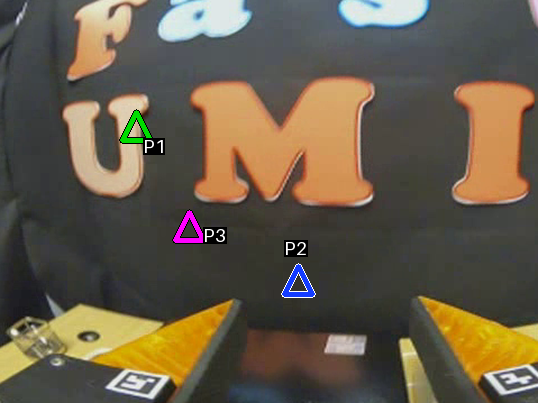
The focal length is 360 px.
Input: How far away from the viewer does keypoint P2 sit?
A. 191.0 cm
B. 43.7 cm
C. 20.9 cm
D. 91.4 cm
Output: D. 91.4 cm
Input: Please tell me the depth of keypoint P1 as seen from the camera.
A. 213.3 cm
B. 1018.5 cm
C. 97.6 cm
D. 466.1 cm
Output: C. 97.6 cm
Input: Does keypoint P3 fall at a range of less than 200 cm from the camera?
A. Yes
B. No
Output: A. Yes
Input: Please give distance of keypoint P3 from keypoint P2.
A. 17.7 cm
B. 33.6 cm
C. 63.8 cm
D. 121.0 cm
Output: B. 33.6 cm
